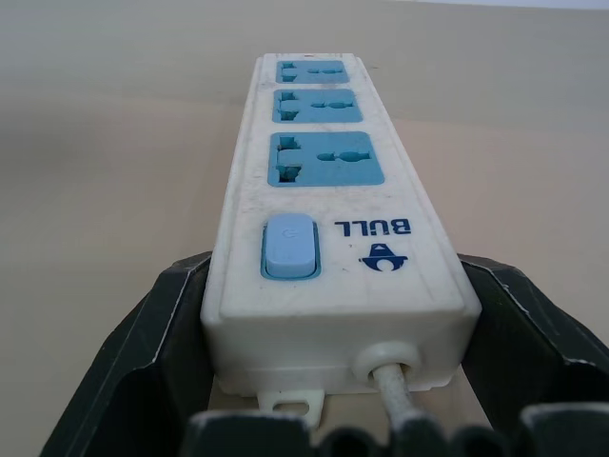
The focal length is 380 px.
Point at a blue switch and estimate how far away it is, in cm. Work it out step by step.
Position in the image: (287, 246)
Opposite edges: (263, 246), (318, 246)
Apparent span = 318 − 263 = 55 px
Actual span ≈ 1.2 cm
Distance = focal length × actual span / apparent span = 380 × 1.2 / 55 = 8.3 cm
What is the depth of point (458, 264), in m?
0.079
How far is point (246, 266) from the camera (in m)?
0.078
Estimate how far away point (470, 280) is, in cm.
7.9
